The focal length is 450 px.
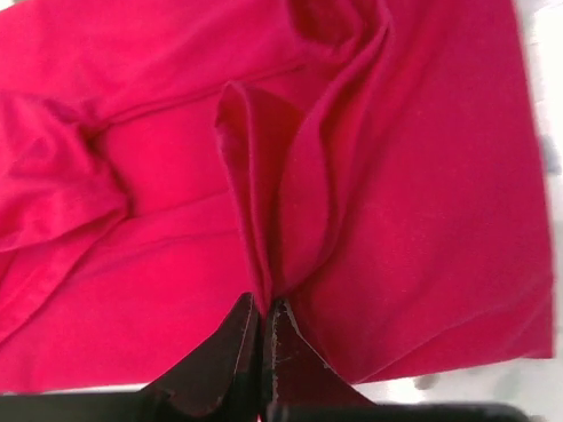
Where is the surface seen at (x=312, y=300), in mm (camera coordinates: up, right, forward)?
(-32, 11, 158)

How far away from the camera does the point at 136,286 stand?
24.5 centimetres

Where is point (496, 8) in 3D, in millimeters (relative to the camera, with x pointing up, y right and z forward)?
(87, 92, 192)

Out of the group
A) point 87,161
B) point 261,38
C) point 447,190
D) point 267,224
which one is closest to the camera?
point 267,224

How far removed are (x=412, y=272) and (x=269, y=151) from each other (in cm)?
7.0

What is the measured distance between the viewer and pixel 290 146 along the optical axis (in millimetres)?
159

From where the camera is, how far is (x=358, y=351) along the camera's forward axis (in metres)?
0.160

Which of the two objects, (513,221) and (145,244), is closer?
(513,221)

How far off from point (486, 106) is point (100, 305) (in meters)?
0.223

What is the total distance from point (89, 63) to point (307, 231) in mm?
189

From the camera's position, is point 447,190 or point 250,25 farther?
point 250,25

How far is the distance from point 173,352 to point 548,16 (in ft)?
0.797

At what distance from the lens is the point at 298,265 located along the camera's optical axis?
145 mm

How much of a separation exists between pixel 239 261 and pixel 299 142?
0.093 m

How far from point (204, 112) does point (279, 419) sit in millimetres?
219

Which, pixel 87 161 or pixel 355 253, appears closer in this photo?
pixel 355 253

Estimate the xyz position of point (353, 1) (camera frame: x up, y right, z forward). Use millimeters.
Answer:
(85, 29, 184)

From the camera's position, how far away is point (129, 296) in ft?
0.808

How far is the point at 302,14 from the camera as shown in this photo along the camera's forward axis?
0.187 meters

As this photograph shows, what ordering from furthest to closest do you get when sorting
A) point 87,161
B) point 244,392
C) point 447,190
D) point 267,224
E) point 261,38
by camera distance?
point 87,161
point 261,38
point 447,190
point 267,224
point 244,392

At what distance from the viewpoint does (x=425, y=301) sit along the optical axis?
6.63 inches

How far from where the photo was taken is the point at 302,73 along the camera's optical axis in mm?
224

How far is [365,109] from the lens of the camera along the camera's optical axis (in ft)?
0.559
